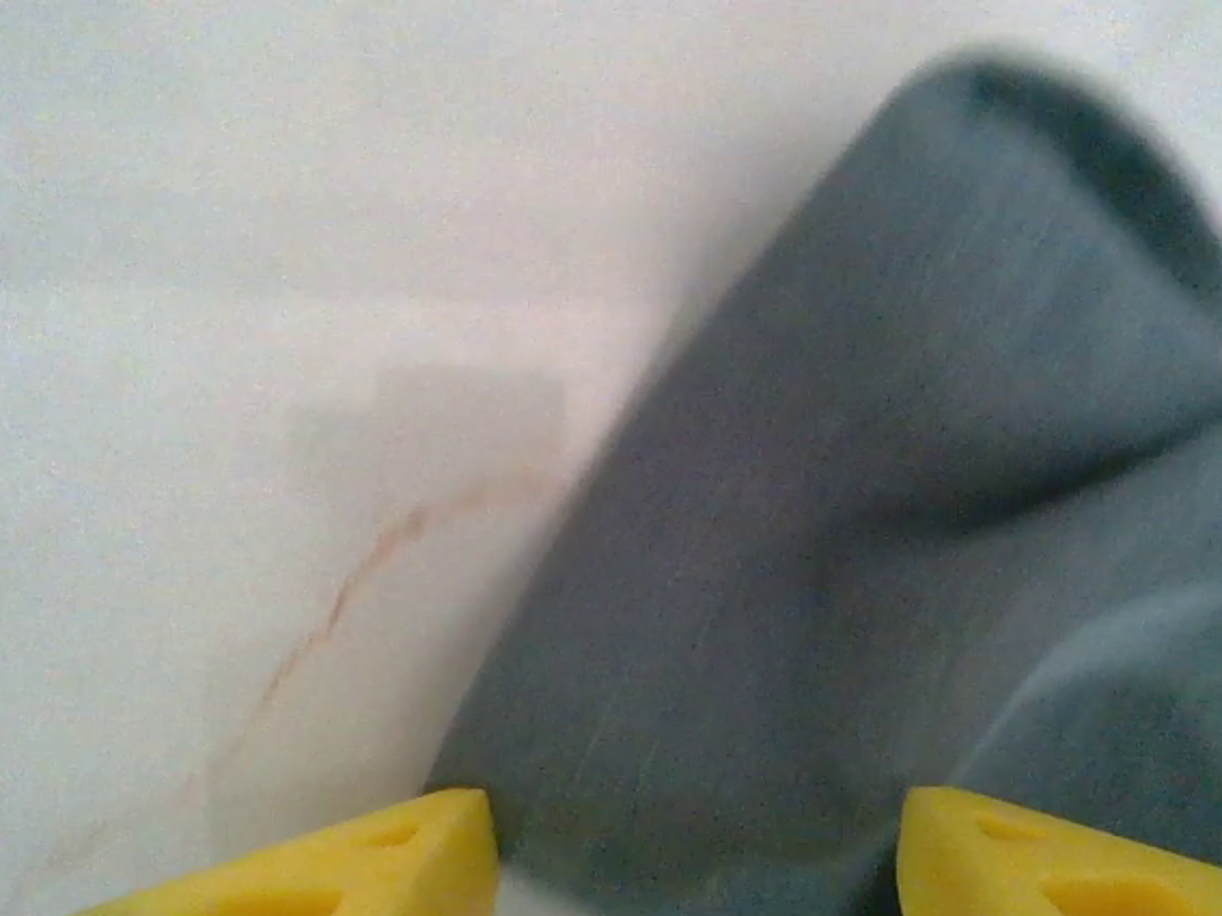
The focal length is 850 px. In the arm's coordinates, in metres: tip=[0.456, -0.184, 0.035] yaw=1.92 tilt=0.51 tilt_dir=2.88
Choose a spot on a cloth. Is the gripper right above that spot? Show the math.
Cloth: at (953, 511)
Spot straight below the gripper: (681, 810)
Error right in the picture ≈ 0.034 m
Error up in the picture ≈ 0.034 m
Picture right, in the arm's axes = (cos(yaw), sin(yaw)) = (cos(1.92), sin(1.92)) = (-0.342, 0.940)
Picture up, in the arm's axes = (-sin(yaw), cos(yaw)) = (-0.940, -0.342)
Move = error right · picture right + error up · picture up = 0.034 · (-0.342, 0.940) + 0.034 · (-0.940, -0.342) = (-0.044, 0.020) m
New position = tip + move = (0.456, -0.184) + (-0.044, 0.020) = (0.412, -0.164) m
Length of the move = √((-0.044)² + 0.020²) = 0.048 m
Lined up (within 0.02 m)? 0.048 ≥ 0.02, so no
